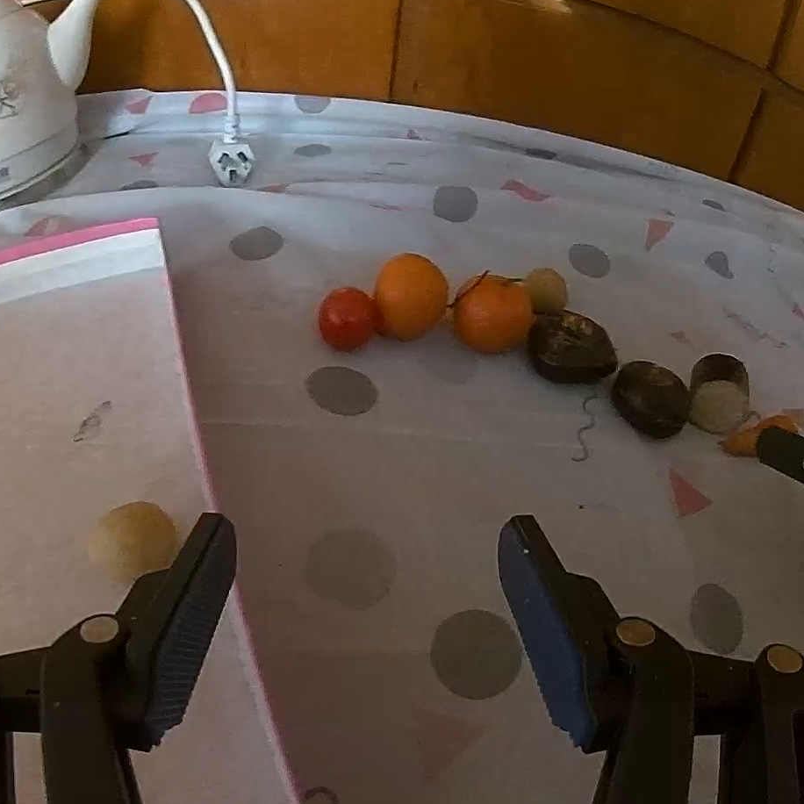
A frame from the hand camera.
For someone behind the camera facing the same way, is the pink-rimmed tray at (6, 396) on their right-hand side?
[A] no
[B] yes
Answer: [A]
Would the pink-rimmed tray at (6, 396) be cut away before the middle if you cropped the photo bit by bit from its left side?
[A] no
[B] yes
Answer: [B]
